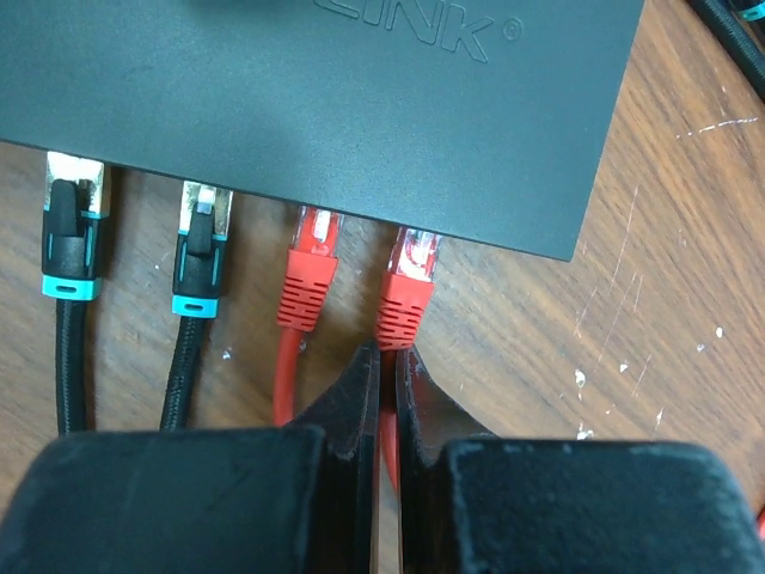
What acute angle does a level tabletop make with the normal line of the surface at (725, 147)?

90 degrees.

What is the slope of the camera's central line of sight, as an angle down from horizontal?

71 degrees.

